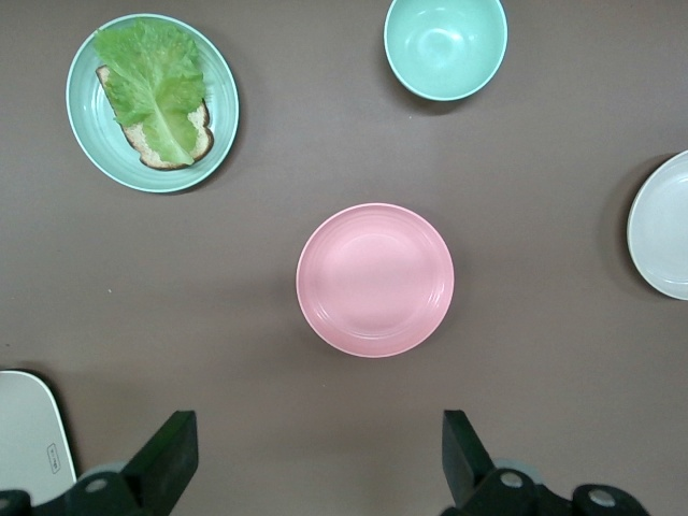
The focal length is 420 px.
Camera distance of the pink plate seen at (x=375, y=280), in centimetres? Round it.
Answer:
Somewhere near 54 centimetres.
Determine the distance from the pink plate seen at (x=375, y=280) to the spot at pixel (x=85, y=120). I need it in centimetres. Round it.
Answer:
40 centimetres
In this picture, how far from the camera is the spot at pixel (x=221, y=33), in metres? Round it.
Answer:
I'd say 0.50 metres.
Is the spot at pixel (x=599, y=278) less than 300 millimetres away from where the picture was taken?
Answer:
No
